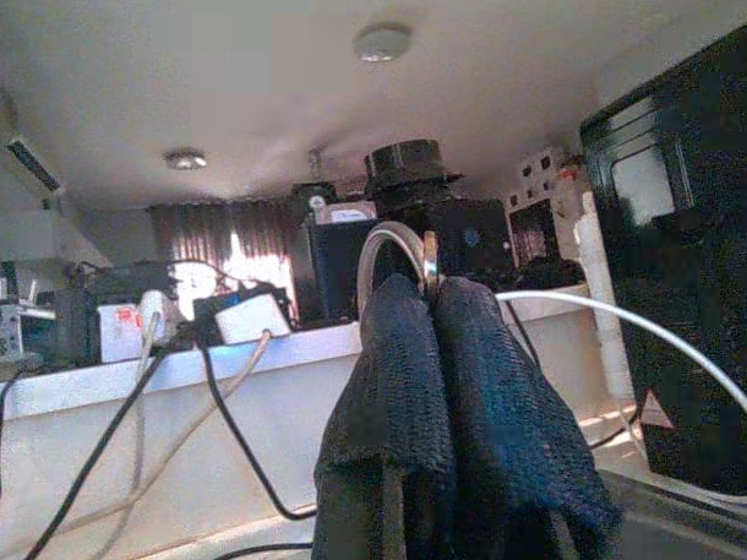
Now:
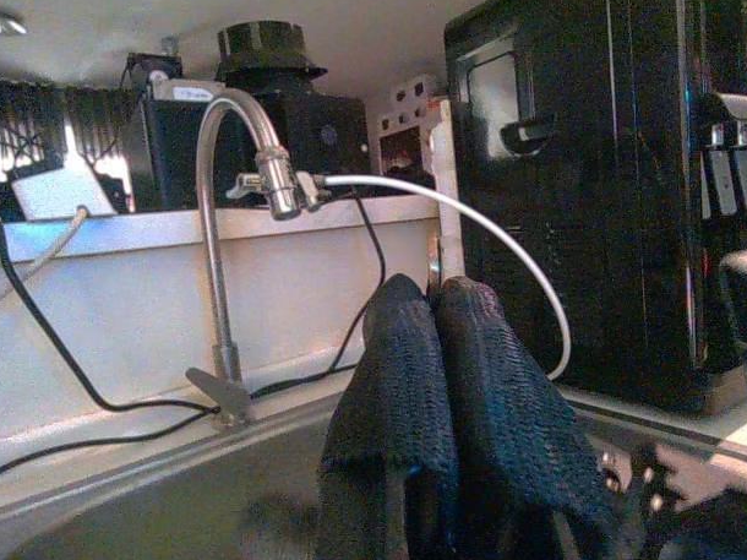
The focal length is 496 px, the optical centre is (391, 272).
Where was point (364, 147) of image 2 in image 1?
[506, 244]
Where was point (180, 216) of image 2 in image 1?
[345, 329]
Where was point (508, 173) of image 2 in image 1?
[669, 265]
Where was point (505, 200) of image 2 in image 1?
[668, 293]
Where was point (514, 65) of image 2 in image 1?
[663, 156]
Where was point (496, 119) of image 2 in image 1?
[648, 211]
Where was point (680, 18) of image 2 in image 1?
out of view
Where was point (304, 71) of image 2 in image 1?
[442, 179]
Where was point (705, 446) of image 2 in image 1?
out of view
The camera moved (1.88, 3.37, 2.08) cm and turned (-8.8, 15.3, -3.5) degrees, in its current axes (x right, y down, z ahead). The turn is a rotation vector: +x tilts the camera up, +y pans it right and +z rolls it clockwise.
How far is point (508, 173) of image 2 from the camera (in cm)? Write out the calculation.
In image 1: (669, 265)
Lens distortion: small
With the camera's turn undone = (669, 265) rotated by (8.8, -15.3, 3.5) degrees = (518, 204)
Shift in y = 204 − 173 = 31 px
Pixels from centre = 204 − 272 = -68 px
Depth = (focal length × move down − pixels from centre × move ahead) / shift = (496 × 3.37 − (-68) × 2.08) / 31 = (1671.52 − (-141.44)) / 31 = 1812.96 / 31 = 58.5 cm
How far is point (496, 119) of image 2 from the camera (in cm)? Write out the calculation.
In image 1: (648, 211)
Lens distortion: small
With the camera's turn undone = (648, 211) rotated by (8.8, -15.3, 3.5) degrees = (507, 152)
Shift in y = 152 − 119 = 33 px
Pixels from centre = 152 − 272 = -120 px
Depth = (focal length × move down − pixels from centre × move ahead) / shift = (496 × 3.37 − (-120) × 2.08) / 33 = (1671.52 − (-249.6)) / 33 = 1921.12 / 33 = 58.2 cm
